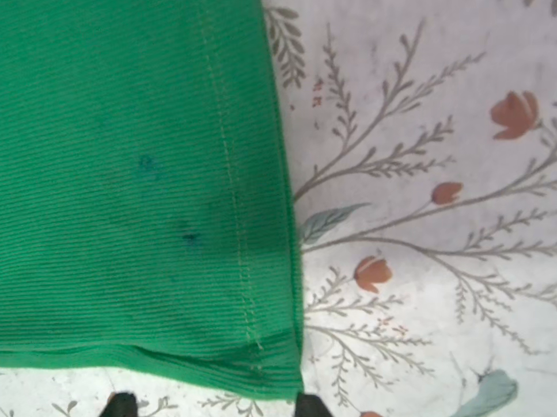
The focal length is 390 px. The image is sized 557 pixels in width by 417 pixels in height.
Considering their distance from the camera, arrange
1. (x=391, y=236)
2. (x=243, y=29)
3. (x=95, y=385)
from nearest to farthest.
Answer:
(x=243, y=29)
(x=391, y=236)
(x=95, y=385)

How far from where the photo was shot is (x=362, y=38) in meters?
0.109

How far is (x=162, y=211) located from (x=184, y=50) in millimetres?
48

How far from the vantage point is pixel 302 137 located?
0.118 m

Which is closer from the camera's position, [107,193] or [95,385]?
[107,193]

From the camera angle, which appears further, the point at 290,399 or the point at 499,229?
the point at 290,399

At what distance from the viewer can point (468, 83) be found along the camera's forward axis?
0.112 meters

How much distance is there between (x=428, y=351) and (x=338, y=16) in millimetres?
105

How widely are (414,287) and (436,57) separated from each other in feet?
0.216

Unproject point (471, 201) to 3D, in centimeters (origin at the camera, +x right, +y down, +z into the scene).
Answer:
(5.5, -0.2, 12.3)

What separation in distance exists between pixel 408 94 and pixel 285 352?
3.47 inches

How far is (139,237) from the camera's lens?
12.6cm

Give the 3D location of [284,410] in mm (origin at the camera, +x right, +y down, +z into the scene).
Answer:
(1, 73, 153)

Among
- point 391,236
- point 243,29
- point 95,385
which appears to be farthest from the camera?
point 95,385

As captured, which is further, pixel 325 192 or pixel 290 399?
pixel 290 399

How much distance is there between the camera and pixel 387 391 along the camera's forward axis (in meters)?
0.148

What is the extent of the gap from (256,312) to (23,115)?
0.321 feet

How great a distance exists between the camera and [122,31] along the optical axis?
10.4 centimetres

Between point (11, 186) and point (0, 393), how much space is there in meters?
0.102

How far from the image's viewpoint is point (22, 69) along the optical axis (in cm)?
10.7

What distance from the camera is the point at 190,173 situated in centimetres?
11.9

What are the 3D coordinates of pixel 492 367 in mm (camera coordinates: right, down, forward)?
(69, 49, 142)

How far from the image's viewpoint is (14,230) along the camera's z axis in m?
0.124
